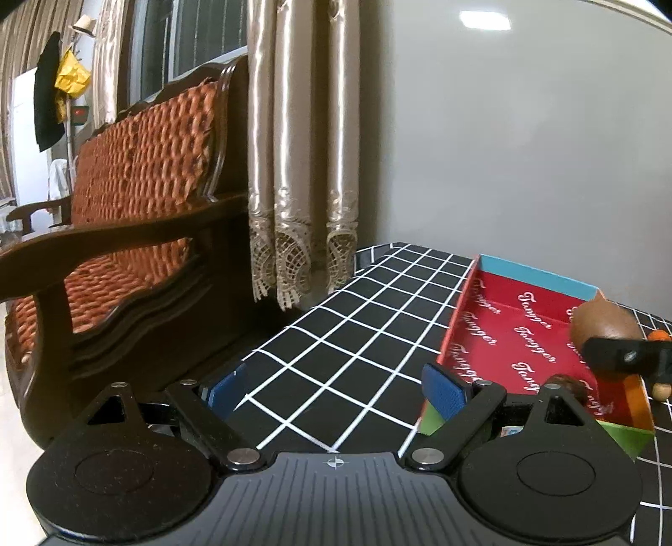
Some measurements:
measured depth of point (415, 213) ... 582 millimeters.
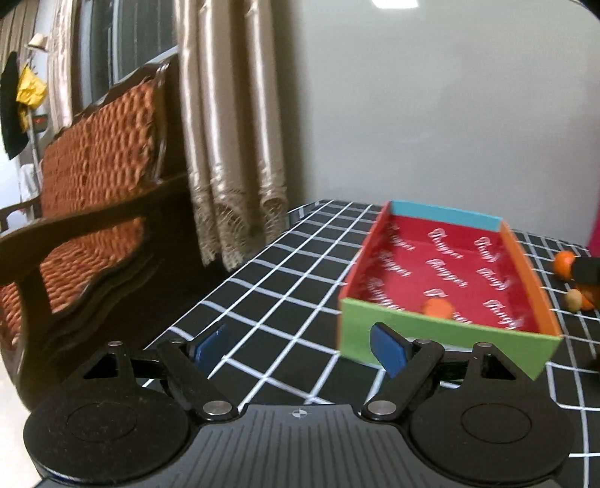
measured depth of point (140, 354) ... 85 millimeters.
